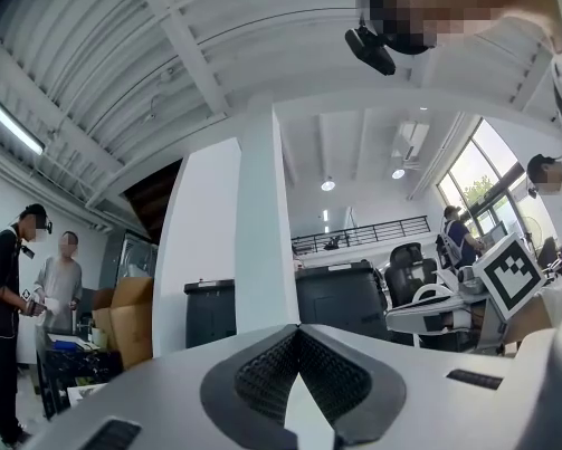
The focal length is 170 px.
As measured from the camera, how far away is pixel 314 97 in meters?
1.289

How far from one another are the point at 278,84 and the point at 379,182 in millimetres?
7246

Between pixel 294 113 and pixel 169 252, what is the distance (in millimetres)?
1616

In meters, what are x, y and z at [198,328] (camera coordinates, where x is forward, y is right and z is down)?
(0.964, -0.572, 0.679)

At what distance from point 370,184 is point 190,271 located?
7836 mm

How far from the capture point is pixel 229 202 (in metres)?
2.286

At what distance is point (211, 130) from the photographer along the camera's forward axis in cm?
151.4

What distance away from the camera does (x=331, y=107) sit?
136.7 centimetres

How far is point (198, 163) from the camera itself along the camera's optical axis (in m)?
1.788

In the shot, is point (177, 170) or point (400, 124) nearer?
point (177, 170)

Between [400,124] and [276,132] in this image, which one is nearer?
[276,132]

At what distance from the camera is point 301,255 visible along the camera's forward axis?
7.041m

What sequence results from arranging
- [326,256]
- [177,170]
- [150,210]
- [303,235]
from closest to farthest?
[177,170], [150,210], [326,256], [303,235]

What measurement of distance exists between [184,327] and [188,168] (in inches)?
58.70

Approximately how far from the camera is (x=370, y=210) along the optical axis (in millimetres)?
6729

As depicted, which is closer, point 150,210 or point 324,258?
point 150,210

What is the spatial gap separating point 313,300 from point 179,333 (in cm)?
109.1

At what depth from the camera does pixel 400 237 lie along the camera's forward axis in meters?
5.812

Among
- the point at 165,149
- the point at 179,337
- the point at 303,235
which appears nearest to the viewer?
the point at 179,337

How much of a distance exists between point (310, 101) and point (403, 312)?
169.1 centimetres

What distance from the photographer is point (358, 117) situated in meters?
4.907

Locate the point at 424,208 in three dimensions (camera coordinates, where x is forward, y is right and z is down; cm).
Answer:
(604.5, 641.3, -89.7)

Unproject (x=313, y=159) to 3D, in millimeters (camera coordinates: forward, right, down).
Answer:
(6980, 1348, -2876)
